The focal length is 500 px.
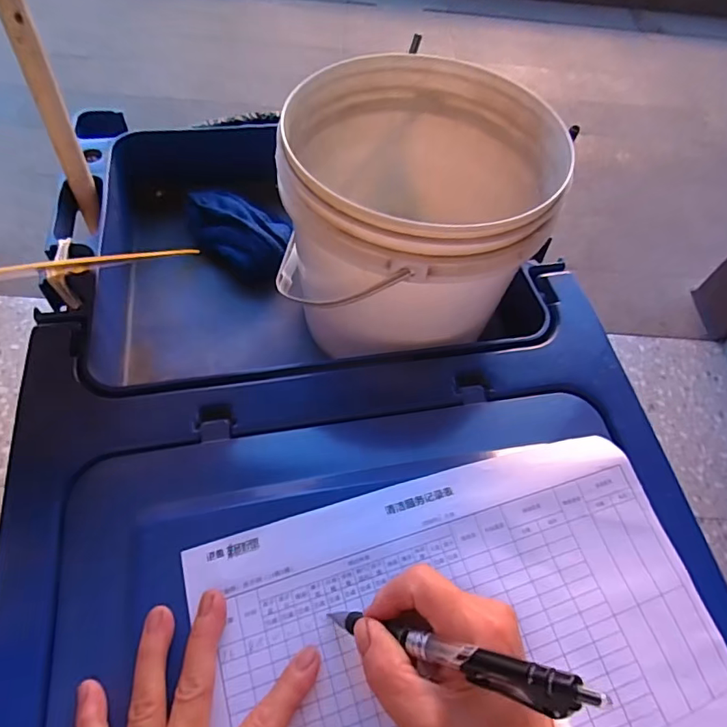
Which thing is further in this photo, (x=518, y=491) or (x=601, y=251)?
(x=601, y=251)

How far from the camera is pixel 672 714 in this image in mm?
274

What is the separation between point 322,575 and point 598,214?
2.01 meters

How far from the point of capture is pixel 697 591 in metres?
0.31

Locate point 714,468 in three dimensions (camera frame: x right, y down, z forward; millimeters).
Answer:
(1008, 302, 1425)

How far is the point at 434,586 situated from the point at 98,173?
1.572 ft

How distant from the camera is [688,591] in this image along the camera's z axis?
30.7 centimetres

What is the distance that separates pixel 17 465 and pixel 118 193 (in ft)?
0.99

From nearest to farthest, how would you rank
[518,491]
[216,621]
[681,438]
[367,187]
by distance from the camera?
1. [216,621]
2. [518,491]
3. [367,187]
4. [681,438]

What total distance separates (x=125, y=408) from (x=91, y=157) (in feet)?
0.96

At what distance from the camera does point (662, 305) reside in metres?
1.80

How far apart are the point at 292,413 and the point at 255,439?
0.286 feet

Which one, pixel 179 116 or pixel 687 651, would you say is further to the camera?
pixel 179 116

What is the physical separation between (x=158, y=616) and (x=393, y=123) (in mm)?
421

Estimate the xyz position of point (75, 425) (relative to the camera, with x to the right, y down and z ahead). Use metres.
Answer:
(-0.200, 0.043, 0.344)

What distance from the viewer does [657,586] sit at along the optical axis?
30.5 cm

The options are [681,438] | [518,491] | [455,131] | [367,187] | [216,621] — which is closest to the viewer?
[216,621]

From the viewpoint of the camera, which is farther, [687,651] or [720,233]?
[720,233]

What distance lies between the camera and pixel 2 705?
0.858ft

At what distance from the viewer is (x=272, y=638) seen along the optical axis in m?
0.28

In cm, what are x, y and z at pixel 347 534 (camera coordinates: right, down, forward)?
(-1.0, 10.4, 30.4)

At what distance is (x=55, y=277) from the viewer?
0.41 metres

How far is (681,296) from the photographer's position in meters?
1.81
